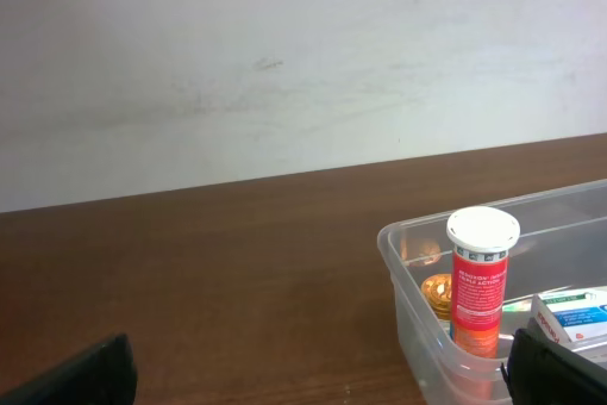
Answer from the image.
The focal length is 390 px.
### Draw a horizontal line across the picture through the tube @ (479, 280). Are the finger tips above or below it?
Below.

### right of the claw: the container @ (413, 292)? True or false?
True.

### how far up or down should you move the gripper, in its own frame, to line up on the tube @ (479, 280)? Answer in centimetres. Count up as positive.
-4.6

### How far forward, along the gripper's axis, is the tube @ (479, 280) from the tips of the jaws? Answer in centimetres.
9.4

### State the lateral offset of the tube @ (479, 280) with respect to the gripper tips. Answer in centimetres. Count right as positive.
8.0

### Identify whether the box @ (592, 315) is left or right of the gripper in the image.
right

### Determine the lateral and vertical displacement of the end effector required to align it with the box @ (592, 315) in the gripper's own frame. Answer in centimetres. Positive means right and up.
(19.5, -11.5)

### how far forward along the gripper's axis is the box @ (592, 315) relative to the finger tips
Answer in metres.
0.148

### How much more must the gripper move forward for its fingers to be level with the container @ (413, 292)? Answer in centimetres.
11.2

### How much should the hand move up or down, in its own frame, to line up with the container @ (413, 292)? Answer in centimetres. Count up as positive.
-6.7

